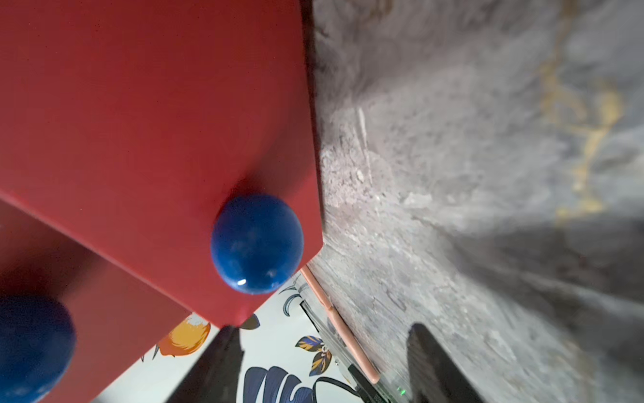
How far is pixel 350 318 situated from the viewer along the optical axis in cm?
30.6

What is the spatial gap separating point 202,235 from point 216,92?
1.86 inches

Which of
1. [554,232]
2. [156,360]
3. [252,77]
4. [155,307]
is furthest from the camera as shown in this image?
[156,360]

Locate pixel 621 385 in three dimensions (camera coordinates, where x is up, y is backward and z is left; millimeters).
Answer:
(-35, -72, -62)

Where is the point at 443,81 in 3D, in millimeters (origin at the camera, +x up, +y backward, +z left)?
(22, -60, -23)

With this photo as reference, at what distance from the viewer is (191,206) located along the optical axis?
97 mm

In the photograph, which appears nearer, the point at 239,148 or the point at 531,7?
the point at 531,7

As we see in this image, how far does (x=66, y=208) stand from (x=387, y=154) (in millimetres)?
79

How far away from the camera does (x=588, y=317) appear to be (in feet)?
0.22

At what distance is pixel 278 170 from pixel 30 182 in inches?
2.55

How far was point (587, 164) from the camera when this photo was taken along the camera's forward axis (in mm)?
48

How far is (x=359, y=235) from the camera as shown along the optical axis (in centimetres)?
15.3

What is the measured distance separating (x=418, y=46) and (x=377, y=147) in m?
0.04

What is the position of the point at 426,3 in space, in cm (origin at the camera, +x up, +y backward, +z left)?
(3.2, -5.3, -1.8)

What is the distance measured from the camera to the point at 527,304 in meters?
0.08

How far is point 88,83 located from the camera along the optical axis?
59 mm

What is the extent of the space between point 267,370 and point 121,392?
249 mm

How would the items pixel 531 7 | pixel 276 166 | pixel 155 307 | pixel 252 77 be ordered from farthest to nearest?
pixel 155 307 → pixel 276 166 → pixel 252 77 → pixel 531 7

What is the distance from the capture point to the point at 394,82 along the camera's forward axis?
0.07 meters

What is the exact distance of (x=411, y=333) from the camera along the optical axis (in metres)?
0.10

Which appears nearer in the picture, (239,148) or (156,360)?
(239,148)

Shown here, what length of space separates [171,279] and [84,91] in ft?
0.21
